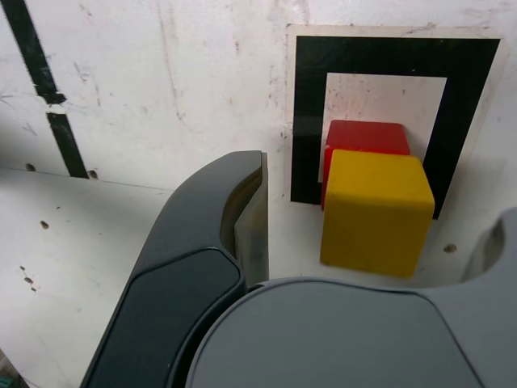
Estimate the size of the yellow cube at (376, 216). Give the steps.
Real size ≈ 5.3 cm
Edge pixels: (368, 270), (387, 154)
Apparent size = √((387 − 368)² + (270 − 154)²) = 118 px
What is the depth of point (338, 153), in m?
0.148
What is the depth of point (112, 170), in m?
0.251
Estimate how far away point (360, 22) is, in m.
0.157
